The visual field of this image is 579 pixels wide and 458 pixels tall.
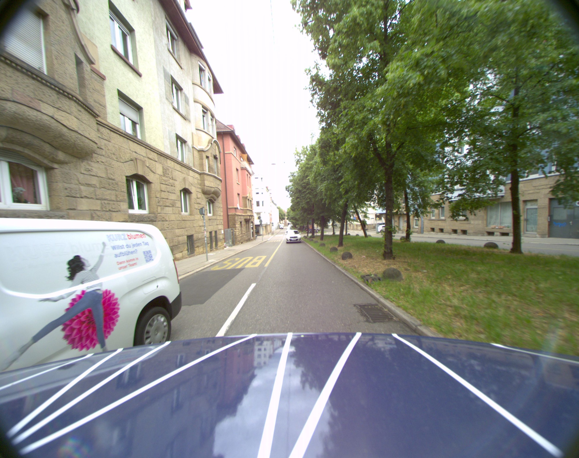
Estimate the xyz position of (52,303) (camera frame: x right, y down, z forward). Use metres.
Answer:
(-1.92, 0.58, 1.64)

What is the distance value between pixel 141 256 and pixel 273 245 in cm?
2008

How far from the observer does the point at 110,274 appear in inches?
87.3

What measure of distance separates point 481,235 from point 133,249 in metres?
26.5

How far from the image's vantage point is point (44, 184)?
5.56 meters

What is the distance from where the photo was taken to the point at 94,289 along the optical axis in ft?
6.58

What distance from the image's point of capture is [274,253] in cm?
1502

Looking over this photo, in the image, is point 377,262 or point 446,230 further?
point 446,230

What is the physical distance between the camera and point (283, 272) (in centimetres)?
810

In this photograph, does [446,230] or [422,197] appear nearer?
[422,197]

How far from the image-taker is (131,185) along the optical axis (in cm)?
884

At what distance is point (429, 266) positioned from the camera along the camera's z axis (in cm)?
647

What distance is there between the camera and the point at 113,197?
7512 millimetres

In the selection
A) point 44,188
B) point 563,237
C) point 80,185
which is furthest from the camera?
point 563,237

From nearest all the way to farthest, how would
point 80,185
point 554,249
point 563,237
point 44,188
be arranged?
point 44,188 < point 80,185 < point 554,249 < point 563,237

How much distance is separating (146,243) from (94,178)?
247 inches

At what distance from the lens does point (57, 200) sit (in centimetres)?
570

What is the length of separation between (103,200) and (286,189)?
1022 inches

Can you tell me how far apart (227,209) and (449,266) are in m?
22.6

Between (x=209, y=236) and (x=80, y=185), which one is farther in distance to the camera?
(x=209, y=236)

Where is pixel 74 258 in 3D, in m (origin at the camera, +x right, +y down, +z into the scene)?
(-2.03, 0.26, 1.91)

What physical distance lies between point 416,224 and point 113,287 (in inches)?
1378

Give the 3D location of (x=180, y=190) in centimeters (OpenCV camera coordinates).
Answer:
(-662, -243, 1223)
